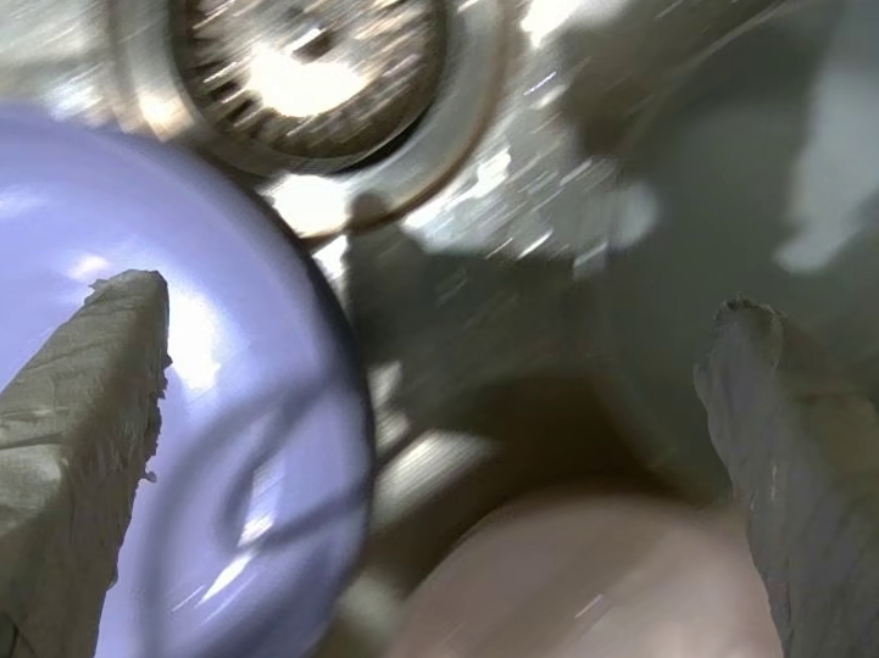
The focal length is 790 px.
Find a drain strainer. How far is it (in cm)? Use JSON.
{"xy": [307, 33], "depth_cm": 23.4}
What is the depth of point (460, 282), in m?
0.250
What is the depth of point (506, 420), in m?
0.256
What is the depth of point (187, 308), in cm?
23.2
